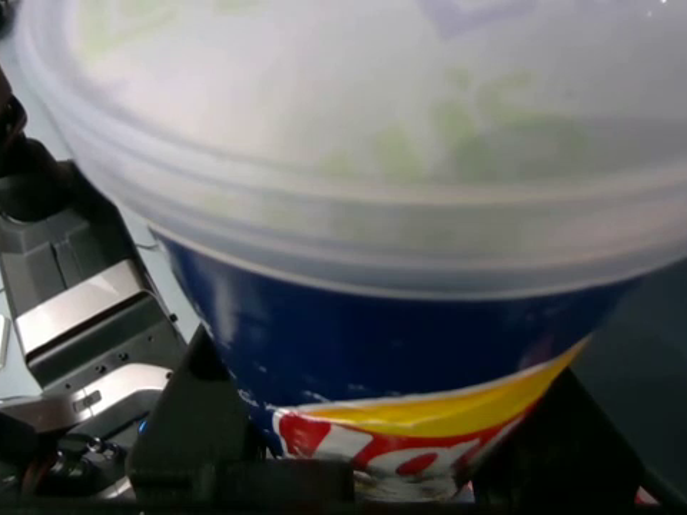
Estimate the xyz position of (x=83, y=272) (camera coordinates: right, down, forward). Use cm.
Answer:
(-29.6, 1.7, 51.3)

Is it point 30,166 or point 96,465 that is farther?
point 30,166

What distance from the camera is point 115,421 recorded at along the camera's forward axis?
1.347 ft

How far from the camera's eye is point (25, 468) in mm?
320

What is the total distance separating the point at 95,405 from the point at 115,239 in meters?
0.206

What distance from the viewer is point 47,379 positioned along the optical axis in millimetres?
455

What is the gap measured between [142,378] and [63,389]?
84 millimetres

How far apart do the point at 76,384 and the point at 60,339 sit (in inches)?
2.04

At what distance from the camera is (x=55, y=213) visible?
0.553 m

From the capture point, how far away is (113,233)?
544 millimetres

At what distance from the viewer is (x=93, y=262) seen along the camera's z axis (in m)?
0.520

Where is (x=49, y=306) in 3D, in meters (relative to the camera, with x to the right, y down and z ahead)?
(-0.320, 0.054, 0.488)

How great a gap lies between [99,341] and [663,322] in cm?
47.9

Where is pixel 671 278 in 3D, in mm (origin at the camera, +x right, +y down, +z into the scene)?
(166, 11, 246)

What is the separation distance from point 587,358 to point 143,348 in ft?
1.345

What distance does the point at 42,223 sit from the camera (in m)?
0.549

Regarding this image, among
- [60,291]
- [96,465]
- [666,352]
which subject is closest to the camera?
[666,352]

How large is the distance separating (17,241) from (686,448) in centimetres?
64.1

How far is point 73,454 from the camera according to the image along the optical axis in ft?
1.201

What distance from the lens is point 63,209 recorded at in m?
0.557

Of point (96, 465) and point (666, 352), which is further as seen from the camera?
point (96, 465)

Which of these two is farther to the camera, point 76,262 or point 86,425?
point 76,262

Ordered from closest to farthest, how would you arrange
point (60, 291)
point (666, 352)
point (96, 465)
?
point (666, 352) → point (96, 465) → point (60, 291)
